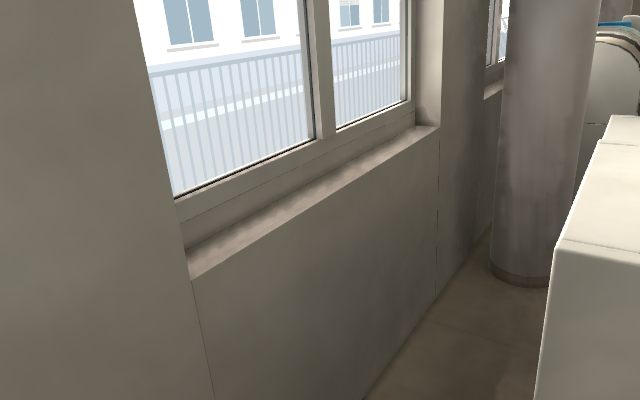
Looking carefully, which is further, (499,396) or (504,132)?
(504,132)

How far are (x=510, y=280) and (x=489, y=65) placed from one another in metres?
1.89

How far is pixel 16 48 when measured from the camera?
0.81 m

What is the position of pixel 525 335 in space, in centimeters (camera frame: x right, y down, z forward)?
(122.9, 81.0, 270.4)

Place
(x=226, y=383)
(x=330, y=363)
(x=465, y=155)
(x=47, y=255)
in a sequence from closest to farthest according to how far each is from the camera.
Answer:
(x=47, y=255) → (x=226, y=383) → (x=330, y=363) → (x=465, y=155)

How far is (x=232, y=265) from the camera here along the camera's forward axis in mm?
1371

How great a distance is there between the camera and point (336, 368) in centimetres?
204.7

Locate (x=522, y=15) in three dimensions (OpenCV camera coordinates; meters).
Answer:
(1.173, -1.069, 2.620)

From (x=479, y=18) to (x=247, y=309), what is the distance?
8.159 ft

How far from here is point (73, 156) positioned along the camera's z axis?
0.92 m

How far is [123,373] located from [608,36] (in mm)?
4494

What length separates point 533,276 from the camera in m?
3.11

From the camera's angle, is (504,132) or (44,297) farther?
(504,132)

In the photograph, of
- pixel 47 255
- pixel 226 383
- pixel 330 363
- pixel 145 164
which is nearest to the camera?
pixel 47 255

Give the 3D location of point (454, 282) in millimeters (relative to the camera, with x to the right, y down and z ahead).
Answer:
(976, 598, 3281)

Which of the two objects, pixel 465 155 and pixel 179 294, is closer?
pixel 179 294

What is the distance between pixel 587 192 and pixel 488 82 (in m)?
3.06

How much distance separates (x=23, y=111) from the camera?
836 millimetres

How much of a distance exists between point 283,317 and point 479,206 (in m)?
2.55

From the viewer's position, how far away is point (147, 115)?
1.05 meters

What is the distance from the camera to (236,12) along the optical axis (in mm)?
12575

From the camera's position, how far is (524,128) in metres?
2.80

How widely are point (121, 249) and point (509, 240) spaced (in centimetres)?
271.8
